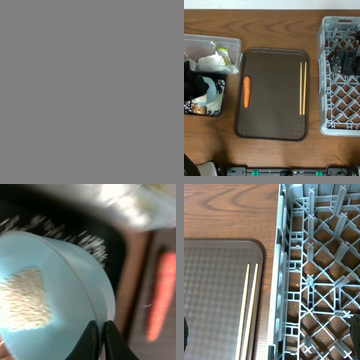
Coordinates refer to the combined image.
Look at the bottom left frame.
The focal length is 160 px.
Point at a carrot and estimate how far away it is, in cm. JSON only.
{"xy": [164, 296], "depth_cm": 22.7}
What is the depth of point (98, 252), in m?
0.211
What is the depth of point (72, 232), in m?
0.197
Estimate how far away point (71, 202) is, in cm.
19.3
